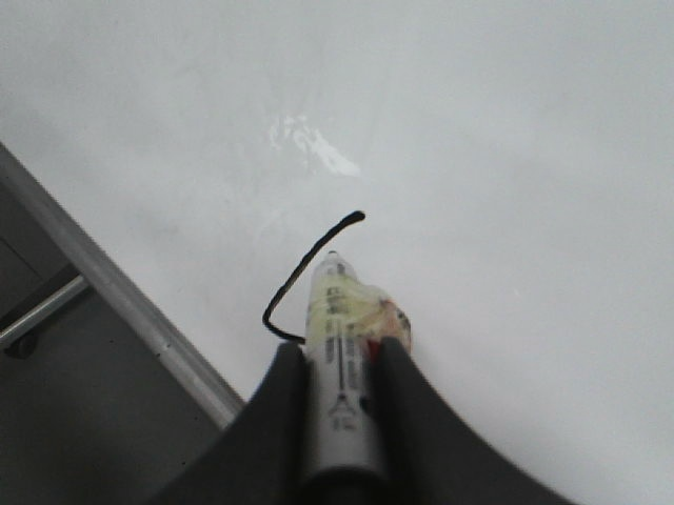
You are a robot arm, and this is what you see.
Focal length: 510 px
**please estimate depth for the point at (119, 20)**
27.3 cm

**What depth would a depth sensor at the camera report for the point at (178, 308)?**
25.8 cm

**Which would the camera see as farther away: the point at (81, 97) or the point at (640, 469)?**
the point at (81, 97)

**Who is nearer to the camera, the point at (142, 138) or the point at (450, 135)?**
the point at (450, 135)

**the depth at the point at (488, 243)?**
18.3 cm

